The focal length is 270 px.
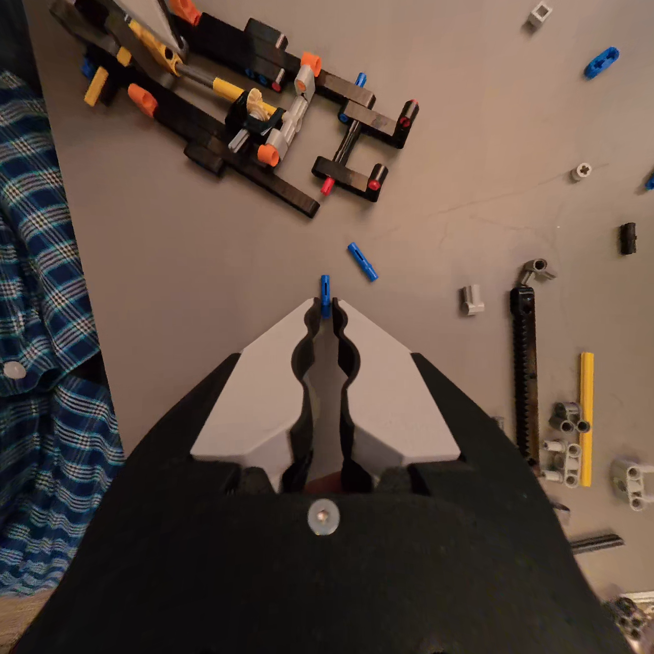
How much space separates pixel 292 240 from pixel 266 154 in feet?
0.142

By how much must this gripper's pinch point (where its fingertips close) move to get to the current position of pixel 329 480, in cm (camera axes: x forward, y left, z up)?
(0.5, -0.1, -10.3)

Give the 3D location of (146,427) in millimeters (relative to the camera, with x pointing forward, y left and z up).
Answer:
(161, 106, -59)

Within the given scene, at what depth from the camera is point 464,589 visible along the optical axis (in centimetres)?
4.1

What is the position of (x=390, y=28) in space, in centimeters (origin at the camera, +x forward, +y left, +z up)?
(15.1, -3.5, 16.4)

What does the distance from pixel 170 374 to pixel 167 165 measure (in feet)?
0.397

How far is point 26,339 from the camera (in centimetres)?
15.4

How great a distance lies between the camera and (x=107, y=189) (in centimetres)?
16.0

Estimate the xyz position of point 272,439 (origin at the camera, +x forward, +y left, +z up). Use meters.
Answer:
(0.066, 0.013, -0.027)

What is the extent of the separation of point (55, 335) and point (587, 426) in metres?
0.302

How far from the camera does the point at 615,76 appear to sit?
14.6cm

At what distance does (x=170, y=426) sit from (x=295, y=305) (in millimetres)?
98

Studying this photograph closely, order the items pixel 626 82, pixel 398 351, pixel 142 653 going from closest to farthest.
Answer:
pixel 142 653 < pixel 398 351 < pixel 626 82

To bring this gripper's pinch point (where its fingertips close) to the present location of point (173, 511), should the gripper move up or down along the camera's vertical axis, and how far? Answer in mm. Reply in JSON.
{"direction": "down", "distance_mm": 51}

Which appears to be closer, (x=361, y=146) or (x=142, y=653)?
(x=142, y=653)

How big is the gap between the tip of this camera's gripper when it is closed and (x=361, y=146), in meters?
0.088

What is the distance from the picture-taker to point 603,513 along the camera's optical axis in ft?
0.492

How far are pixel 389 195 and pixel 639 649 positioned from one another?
28.2cm

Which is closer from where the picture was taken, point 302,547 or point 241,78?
point 302,547

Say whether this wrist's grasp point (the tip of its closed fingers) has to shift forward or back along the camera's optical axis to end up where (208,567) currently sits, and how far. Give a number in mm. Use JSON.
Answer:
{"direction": "back", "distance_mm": 109}

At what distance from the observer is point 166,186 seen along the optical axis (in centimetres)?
15.9

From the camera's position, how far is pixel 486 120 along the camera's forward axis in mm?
150

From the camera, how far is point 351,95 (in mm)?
144

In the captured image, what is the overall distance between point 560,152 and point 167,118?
0.702 ft

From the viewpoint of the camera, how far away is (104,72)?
0.149 metres

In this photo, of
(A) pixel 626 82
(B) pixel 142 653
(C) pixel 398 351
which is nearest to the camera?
(B) pixel 142 653

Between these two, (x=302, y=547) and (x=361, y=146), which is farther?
(x=361, y=146)
